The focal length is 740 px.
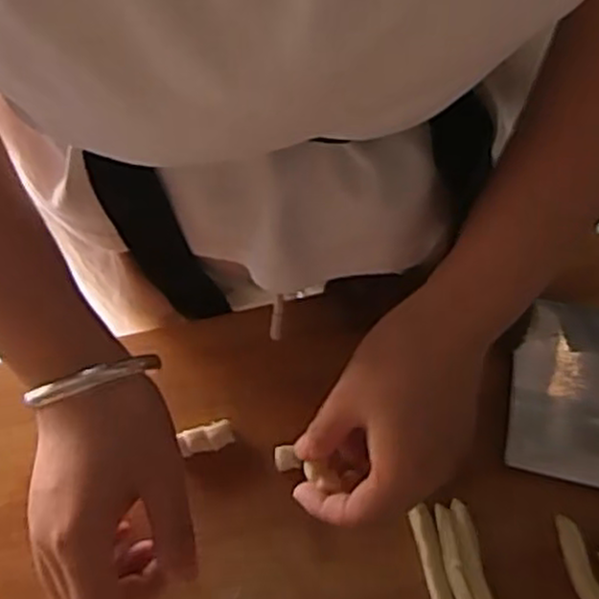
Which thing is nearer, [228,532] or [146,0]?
[146,0]

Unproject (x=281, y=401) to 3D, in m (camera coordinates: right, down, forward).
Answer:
(-0.010, 0.057, 0.429)

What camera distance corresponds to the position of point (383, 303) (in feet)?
1.362

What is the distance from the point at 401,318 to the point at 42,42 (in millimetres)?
197

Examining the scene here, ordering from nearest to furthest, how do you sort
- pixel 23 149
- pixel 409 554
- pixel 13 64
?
pixel 13 64 → pixel 23 149 → pixel 409 554

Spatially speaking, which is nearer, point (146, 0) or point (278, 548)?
point (146, 0)

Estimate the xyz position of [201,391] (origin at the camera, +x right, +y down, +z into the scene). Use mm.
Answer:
(-56, 52, 440)

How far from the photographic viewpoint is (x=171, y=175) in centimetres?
33.0

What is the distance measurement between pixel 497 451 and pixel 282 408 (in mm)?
122

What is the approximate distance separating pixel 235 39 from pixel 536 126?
6.68 inches

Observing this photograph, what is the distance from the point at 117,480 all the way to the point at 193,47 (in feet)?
0.697

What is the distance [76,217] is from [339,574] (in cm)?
22.6

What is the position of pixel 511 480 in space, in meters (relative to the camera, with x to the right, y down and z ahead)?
(0.116, 0.098, 0.408)

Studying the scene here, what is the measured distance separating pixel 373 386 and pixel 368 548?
112mm

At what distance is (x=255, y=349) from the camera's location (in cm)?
44.6

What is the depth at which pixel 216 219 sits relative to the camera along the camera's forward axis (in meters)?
0.342

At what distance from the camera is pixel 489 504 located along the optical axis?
404 mm

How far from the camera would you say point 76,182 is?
34.2cm

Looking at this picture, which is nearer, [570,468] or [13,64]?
[13,64]

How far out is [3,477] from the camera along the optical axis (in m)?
0.424

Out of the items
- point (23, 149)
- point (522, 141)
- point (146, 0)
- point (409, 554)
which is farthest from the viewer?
point (409, 554)

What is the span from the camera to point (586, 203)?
30.7 centimetres

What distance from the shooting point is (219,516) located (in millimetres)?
411
